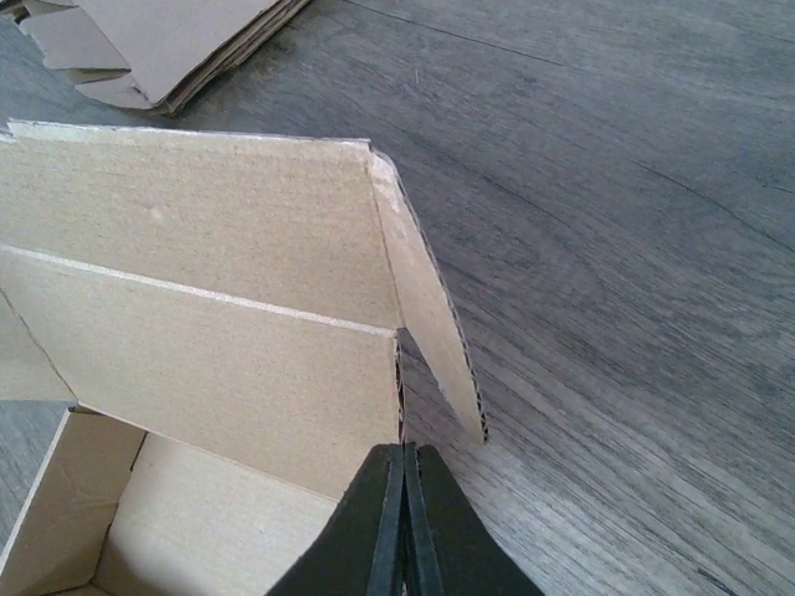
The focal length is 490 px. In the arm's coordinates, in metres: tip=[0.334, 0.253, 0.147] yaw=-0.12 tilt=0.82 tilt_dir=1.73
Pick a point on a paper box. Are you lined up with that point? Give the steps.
Paper box: at (214, 291)
Going straight down, the gripper lands at: (403, 472)
Offset right in the image: about -0.053 m
Offset up in the image: about 0.044 m
Image right, in the arm's axes = (cos(yaw), sin(yaw)) = (cos(-0.12), sin(-0.12)) = (0.993, -0.120)
Image up, in the arm's axes = (-sin(yaw), cos(yaw)) = (0.120, 0.993)
Move = offset right * image right + offset up * image up = -0.053 * (0.993, -0.120) + 0.044 * (0.120, 0.993) = (-0.047, 0.050) m
Target = tip + move = (0.334, 0.253) + (-0.047, 0.050) = (0.287, 0.303) m
Distance to move = sqrt((-0.047)^2 + 0.050^2) = 0.069 m
Lined up (within 0.02 m)? 0.069 >= 0.02, so no
